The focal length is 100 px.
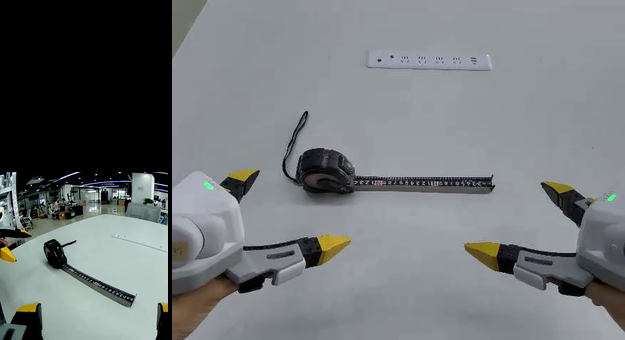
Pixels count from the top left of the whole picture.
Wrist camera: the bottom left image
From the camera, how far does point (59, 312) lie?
205mm

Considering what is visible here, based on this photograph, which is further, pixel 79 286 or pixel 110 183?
pixel 110 183

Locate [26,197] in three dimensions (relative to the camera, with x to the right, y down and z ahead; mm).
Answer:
(-3835, -3628, 5029)

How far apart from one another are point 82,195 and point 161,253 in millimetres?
6479

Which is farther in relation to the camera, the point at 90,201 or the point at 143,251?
the point at 90,201

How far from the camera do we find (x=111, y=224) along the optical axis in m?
0.726

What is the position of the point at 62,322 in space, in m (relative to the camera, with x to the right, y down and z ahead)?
(-0.050, 0.137, 0.183)

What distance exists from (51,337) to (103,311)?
12.7 cm

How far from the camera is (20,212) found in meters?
3.978

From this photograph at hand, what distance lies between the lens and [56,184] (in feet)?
17.820

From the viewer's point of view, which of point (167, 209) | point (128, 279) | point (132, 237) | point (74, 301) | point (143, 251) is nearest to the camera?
point (74, 301)

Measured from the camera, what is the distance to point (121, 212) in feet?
16.041

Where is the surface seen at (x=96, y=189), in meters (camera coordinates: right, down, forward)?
(0.595, -4.209, 5.532)

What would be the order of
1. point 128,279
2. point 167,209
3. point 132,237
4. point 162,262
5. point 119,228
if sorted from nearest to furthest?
point 128,279 < point 162,262 < point 132,237 < point 119,228 < point 167,209

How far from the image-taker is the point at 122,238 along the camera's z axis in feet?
1.613

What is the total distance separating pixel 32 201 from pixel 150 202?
6.458 meters

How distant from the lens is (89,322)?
178mm

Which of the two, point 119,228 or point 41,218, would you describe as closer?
point 119,228

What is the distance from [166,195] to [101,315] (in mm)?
7352

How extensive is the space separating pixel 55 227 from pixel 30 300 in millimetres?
3863

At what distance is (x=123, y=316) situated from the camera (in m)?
0.175

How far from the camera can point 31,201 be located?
5380 mm

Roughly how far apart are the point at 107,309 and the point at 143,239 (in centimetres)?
42.6
